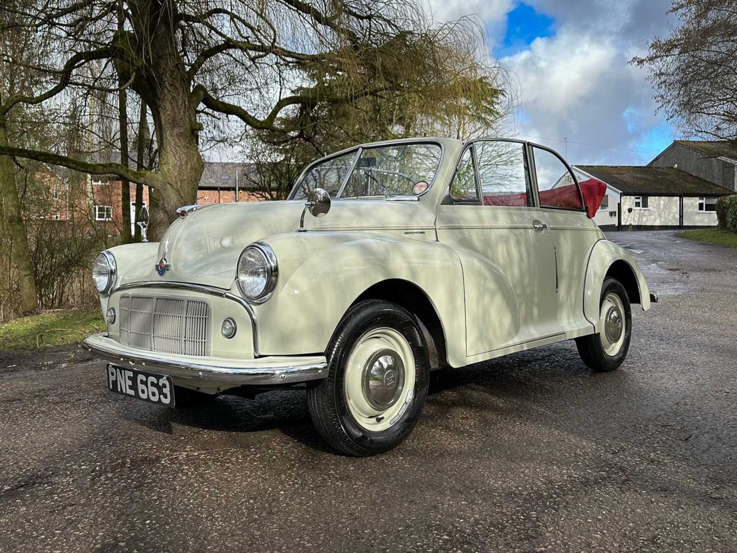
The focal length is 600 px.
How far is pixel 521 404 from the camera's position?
3980 mm

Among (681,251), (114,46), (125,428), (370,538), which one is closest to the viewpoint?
(370,538)

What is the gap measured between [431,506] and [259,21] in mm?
5547

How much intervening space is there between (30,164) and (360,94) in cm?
723

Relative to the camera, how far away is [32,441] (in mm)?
3480

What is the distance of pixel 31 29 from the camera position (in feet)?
21.1

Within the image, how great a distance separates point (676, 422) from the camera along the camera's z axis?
3.56m

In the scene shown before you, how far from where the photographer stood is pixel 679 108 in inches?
858

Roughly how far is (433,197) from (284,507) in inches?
82.1

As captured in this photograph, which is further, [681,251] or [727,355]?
[681,251]

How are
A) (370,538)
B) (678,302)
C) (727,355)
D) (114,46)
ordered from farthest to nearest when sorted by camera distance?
(678,302)
(114,46)
(727,355)
(370,538)

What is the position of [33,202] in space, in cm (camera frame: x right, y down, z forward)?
(-660, -145, 1184)

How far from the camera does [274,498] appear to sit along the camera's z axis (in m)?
2.62

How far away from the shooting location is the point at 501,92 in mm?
9320

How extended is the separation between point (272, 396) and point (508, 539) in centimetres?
247

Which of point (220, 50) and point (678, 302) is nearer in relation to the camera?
point (220, 50)

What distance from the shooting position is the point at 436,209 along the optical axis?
3.77 m

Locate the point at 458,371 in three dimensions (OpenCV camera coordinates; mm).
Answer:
(748, 790, 5008)

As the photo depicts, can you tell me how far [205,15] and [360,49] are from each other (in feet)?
5.88

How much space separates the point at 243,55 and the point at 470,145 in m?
4.52

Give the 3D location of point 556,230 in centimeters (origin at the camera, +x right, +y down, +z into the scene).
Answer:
(143, -35, 456)

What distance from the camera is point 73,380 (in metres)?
5.04

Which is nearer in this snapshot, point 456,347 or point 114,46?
point 456,347
